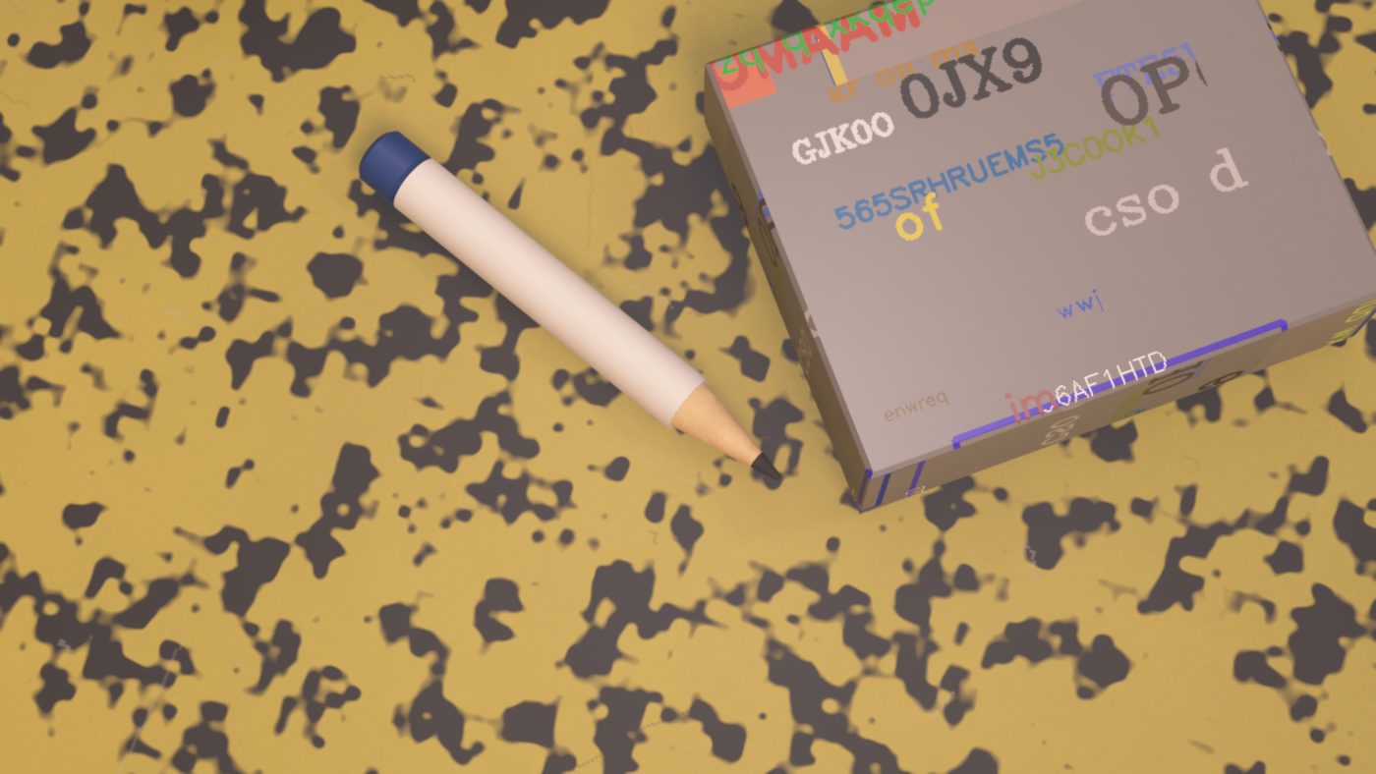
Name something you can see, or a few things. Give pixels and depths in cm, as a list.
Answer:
- pen (554, 296): 39.4 cm

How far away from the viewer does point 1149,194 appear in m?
0.382

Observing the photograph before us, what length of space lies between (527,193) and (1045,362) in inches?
3.73

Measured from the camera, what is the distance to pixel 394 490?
0.396 m

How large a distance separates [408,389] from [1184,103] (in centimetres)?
13.5

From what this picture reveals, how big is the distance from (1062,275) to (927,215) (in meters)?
0.023

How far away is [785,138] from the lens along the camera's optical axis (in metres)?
0.385

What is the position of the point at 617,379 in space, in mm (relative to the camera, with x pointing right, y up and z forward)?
(-11, 1, 393)

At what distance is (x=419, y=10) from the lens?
41.9 cm

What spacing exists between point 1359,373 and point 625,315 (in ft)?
0.402

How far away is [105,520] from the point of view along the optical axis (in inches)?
15.55

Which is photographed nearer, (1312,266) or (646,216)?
(1312,266)

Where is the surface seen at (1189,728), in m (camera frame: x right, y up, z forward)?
(0.080, -0.055, 0.385)

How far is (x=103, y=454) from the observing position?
1.306ft

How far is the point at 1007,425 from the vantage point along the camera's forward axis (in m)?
0.372

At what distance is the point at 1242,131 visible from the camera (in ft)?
1.263
